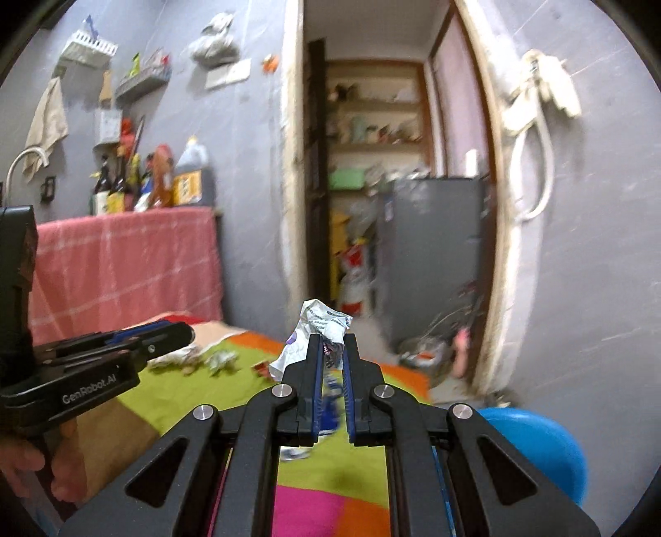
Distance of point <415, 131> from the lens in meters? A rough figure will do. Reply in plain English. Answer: The distance from the camera to point <415, 131> is 1.75 meters.
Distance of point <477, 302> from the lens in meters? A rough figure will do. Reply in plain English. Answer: The distance from the camera to point <477, 302> is 0.94 meters.
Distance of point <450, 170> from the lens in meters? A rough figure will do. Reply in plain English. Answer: The distance from the camera to point <450, 170> is 1.54 meters.
